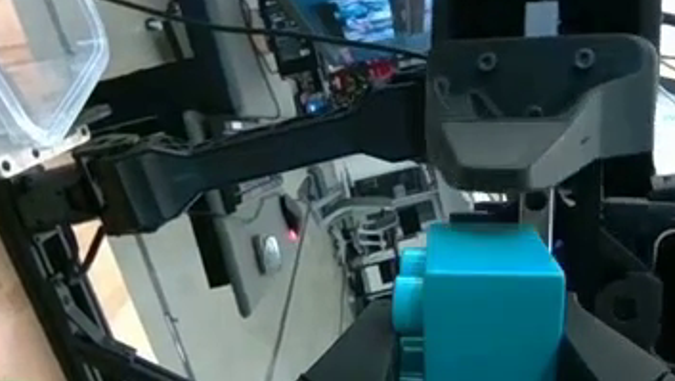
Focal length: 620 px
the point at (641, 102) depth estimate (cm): 14
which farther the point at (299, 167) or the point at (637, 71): point at (299, 167)
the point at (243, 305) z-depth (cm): 104
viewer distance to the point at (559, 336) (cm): 8
